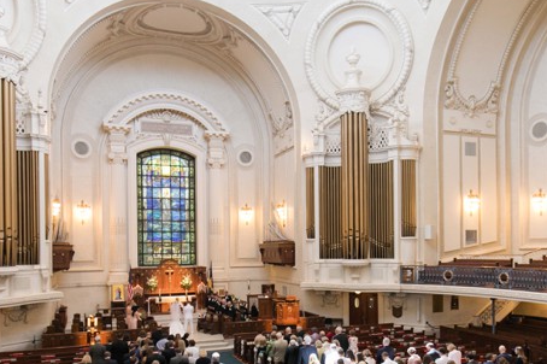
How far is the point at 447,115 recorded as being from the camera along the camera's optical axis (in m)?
20.4

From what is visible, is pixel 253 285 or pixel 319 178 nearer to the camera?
pixel 319 178

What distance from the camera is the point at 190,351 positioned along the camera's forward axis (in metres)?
11.8

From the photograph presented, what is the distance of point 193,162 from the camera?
82.6ft

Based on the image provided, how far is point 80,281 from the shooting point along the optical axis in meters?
22.2

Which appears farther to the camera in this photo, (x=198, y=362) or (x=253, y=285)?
(x=253, y=285)

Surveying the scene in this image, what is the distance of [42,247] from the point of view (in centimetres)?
1777

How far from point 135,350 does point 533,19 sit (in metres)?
16.6

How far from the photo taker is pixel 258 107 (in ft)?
84.2

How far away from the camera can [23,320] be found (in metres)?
17.9

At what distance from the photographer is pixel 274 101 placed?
80.2 ft

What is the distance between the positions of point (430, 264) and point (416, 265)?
19.4 inches

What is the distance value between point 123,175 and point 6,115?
724 centimetres

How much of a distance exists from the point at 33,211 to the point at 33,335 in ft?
13.2

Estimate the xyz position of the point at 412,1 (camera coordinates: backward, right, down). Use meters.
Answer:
(-20.18, 4.67, -5.92)

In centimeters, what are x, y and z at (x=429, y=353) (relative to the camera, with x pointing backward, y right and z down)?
(-1061, 292, 321)

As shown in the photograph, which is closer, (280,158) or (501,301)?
(501,301)

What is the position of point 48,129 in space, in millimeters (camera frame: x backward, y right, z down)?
(-18457, -6826, -1528)

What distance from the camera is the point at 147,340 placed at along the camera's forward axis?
1250 cm

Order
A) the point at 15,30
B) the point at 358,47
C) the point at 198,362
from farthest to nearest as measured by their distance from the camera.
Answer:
the point at 358,47, the point at 15,30, the point at 198,362

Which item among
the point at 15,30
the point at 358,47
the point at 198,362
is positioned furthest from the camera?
the point at 358,47

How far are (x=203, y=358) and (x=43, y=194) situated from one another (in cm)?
902

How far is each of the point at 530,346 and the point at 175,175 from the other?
15.6 metres
